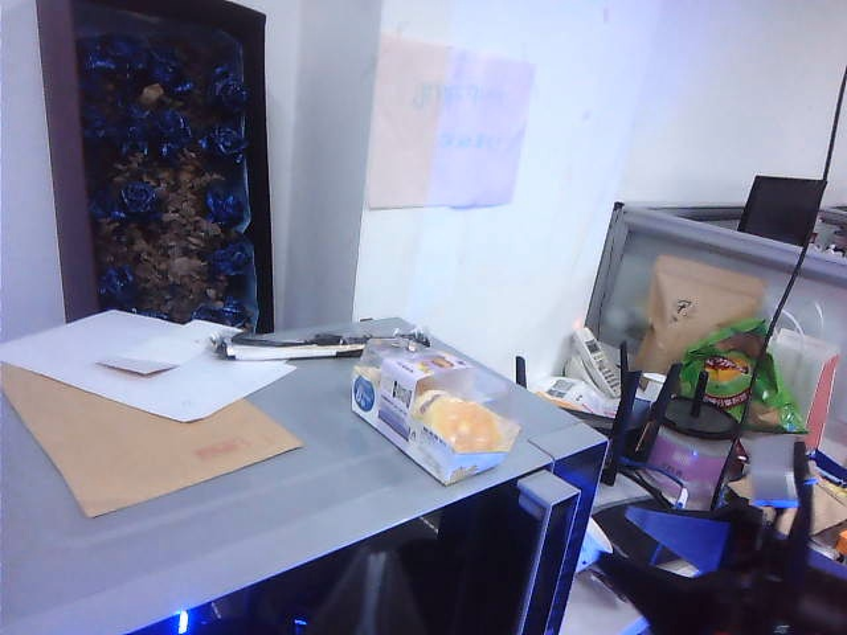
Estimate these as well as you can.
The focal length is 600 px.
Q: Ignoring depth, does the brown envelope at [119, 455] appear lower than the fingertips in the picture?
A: No.
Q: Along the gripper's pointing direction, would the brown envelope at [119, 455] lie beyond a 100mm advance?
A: Yes
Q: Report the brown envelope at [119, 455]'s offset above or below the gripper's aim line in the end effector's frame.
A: Shift 7.5in down.
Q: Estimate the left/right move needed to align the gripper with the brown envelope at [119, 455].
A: 7.9in left, roughly.
